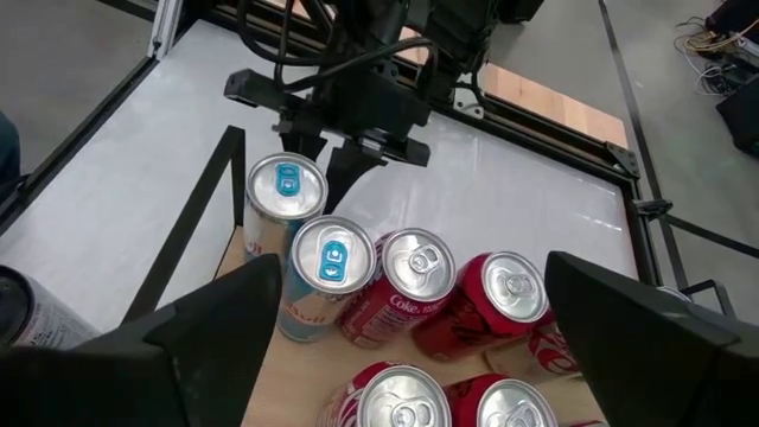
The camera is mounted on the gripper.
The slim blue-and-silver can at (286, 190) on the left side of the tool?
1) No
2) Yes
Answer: 2)
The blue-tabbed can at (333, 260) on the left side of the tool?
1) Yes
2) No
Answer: 1)
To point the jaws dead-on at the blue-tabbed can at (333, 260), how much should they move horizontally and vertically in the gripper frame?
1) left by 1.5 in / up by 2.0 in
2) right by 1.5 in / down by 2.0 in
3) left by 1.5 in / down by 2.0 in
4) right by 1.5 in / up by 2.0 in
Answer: 3)
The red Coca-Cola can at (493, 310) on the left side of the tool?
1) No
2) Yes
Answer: 1)
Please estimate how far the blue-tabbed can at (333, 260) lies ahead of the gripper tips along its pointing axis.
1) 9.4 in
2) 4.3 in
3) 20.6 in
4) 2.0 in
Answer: 2)
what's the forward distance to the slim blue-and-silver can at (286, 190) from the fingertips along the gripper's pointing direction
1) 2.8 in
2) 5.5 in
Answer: 2)
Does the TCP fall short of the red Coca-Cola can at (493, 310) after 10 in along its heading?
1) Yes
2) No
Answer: 2)
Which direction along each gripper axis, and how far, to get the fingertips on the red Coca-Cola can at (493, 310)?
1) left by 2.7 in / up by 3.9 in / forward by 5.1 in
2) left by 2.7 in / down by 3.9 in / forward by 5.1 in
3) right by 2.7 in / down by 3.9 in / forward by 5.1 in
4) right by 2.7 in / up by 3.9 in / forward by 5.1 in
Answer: 3)
